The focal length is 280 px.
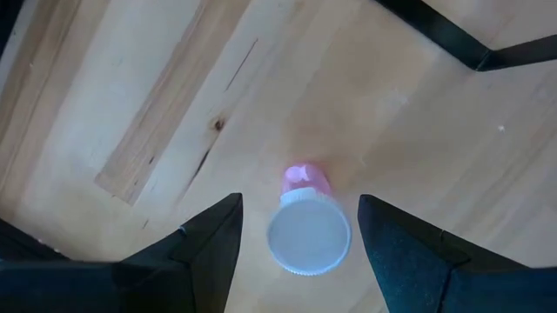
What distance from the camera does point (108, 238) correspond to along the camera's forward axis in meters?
0.155

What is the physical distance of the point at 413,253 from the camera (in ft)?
0.235

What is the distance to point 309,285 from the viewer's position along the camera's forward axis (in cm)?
15.4

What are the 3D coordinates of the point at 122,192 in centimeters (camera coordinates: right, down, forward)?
(-8.4, 1.8, 14.9)

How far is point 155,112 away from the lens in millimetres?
140

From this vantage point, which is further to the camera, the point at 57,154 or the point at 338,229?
the point at 57,154

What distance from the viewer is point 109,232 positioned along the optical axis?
0.154m

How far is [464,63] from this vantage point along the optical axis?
127 mm

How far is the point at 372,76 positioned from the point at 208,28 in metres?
0.080

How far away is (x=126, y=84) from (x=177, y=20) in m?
0.040

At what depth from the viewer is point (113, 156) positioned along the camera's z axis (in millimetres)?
145

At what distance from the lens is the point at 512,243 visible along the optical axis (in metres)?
0.143

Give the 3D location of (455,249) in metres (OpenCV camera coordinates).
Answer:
(0.041, 0.021, 0.065)

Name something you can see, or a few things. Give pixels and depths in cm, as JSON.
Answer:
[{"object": "pink medicine bottle", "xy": [309, 235], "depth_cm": 8.8}]

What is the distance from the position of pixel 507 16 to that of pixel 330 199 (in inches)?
4.66

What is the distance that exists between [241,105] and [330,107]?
0.140 feet

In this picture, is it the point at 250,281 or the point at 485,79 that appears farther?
the point at 250,281
